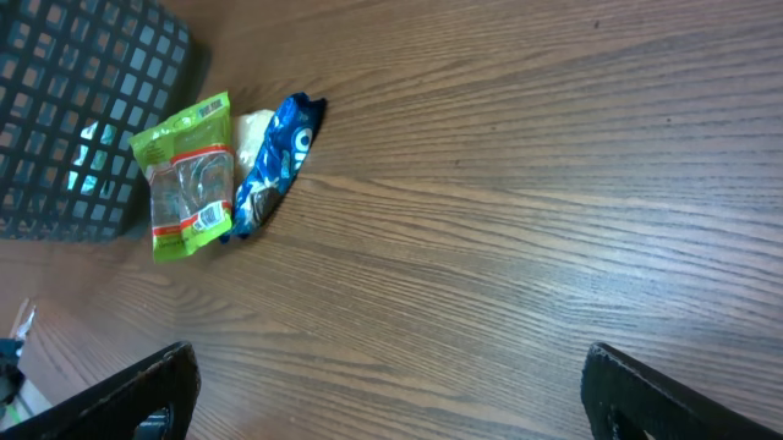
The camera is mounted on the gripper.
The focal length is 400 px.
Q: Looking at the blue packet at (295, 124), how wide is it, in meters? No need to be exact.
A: 0.04 meters
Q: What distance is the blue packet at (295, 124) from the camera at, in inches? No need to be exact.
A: 17 inches
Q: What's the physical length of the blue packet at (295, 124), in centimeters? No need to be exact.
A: 17 centimeters
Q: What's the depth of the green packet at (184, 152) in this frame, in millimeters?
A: 462 millimeters
